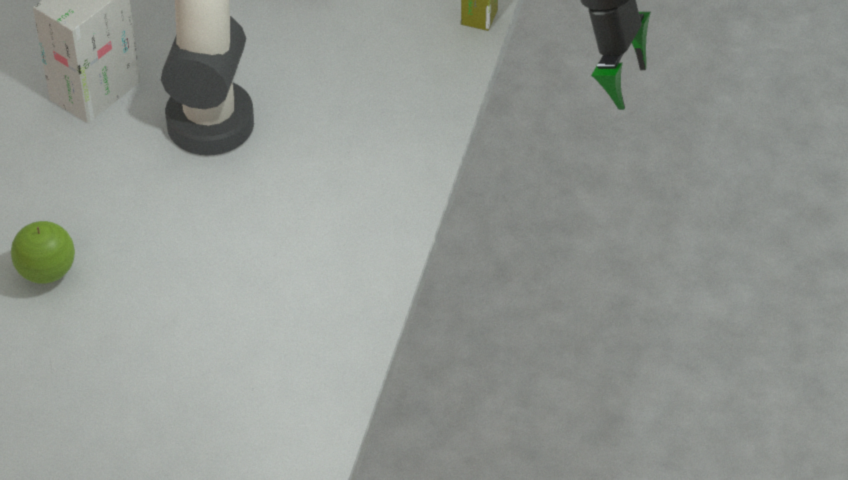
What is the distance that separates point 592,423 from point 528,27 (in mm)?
937

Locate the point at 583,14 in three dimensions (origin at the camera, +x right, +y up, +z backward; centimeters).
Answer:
(30.7, 43.4, -407.5)

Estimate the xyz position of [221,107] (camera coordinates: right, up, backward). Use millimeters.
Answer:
(-257, 168, -2686)

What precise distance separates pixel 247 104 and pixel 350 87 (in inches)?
5.93

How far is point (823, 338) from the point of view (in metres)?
3.56

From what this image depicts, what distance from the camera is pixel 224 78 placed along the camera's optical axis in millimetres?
2611

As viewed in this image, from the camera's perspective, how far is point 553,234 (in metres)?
3.71

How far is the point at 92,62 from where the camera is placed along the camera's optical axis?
2692 millimetres

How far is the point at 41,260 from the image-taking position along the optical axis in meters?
2.52

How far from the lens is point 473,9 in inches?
112.02

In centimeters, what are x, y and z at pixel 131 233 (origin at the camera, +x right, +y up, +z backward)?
(-36.3, 0.8, -262.6)

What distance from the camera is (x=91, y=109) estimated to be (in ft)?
8.99

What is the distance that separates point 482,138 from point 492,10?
3.303 ft

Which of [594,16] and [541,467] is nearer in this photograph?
[594,16]

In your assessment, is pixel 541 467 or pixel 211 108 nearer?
pixel 211 108

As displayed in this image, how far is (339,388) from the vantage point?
97.23 inches

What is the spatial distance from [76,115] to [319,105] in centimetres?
31.6

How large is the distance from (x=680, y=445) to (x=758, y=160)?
658 millimetres

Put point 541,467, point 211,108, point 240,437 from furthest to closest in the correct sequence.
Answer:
point 541,467 → point 211,108 → point 240,437

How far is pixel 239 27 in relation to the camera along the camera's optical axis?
2.66 metres

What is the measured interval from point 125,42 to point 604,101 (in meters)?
1.39

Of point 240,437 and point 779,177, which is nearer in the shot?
point 240,437

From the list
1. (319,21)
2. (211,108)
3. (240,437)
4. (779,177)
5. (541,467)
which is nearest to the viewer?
(240,437)
